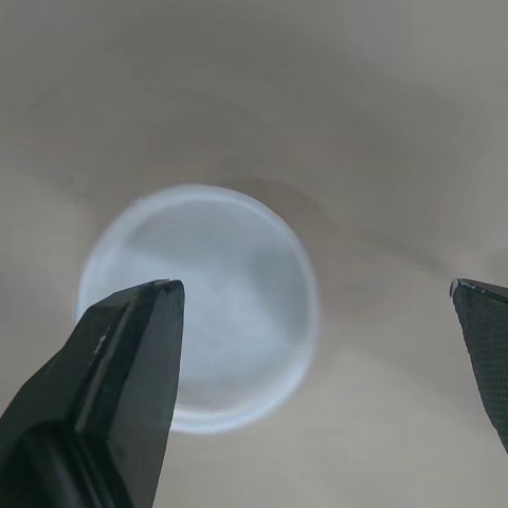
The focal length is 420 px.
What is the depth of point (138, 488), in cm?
6.3
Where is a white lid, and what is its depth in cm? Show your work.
Pixel: (223, 308)
Edges: (126, 209), (289, 396)
Apparent span = sqrt((289 - 126)^2 + (396 - 209)^2) = 248 px
True span ≈ 6.7 cm
Distance = focal length * true span / apparent span = 420 * 6.7 / 248 = 11.3 cm
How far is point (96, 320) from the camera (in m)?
0.070
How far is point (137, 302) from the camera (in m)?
0.075
